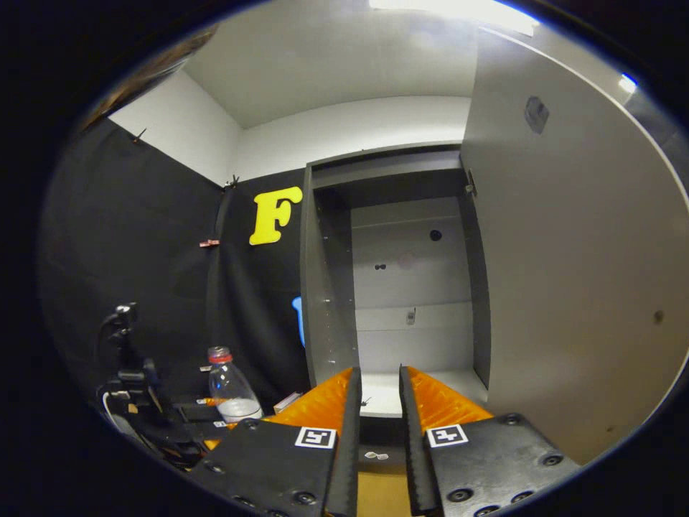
range to the surface at (418, 306)	0.633 metres
depth reading for the surface at (217, 165)	1.302 metres
the surface at (499, 171) vs the surface at (427, 398) nearer	The surface at (427, 398)
the surface at (386, 307) vs the surface at (204, 345) farther	The surface at (204, 345)
sensor-to-surface at (400, 322) distance	0.640 metres
